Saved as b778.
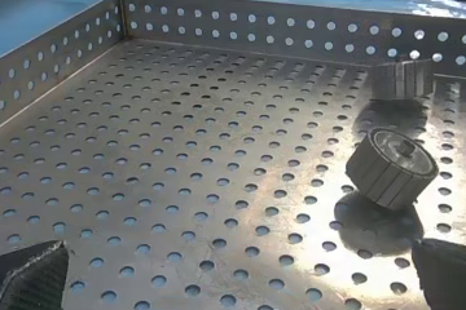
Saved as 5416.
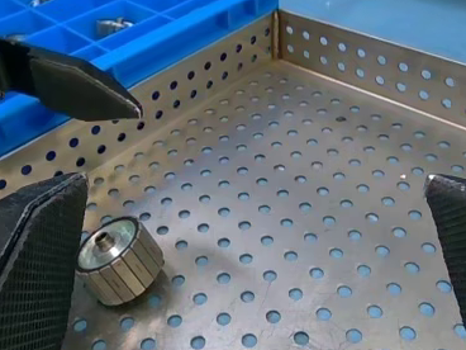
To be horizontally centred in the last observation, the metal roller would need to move right.
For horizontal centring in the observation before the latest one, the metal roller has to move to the left.
